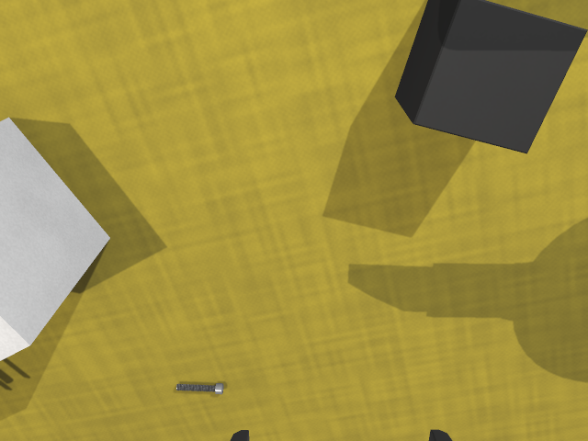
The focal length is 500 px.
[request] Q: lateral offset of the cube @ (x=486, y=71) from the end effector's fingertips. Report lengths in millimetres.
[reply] right by 38mm
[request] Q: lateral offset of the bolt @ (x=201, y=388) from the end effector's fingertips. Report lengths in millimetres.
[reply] left by 52mm
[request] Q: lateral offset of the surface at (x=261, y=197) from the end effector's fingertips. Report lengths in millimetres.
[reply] left by 23mm
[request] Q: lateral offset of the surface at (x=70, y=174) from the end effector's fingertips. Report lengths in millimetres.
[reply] left by 91mm
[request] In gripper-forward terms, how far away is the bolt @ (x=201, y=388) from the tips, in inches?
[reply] approximately 3.2in
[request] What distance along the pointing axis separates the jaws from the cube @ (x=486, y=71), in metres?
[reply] approximately 0.047m
